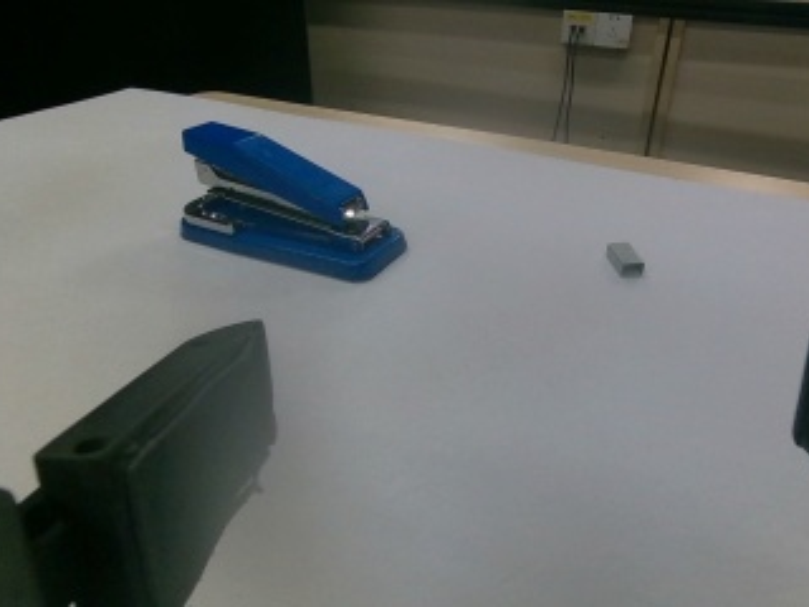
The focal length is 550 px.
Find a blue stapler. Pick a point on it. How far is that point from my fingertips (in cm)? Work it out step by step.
Where the fingertips would meet: at (525, 334), depth ≈ 11.2 cm
Blue stapler: at (279, 211), depth ≈ 30.5 cm
Forward = object depth - fingertip depth = 30.5 - 11.2 = 19.3 cm
Right of the fingertips ≈ -12.1 cm
Down from the fingertips ≈ -5.7 cm
Straight-line distance = sqrt(forward^2 + right^2 + down^2) = sqrt(19.3^2 + (-12.1)^2 + (-5.7)^2) = 23.5 cm
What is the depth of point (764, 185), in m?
0.464
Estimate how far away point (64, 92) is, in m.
0.843
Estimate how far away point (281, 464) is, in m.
0.191
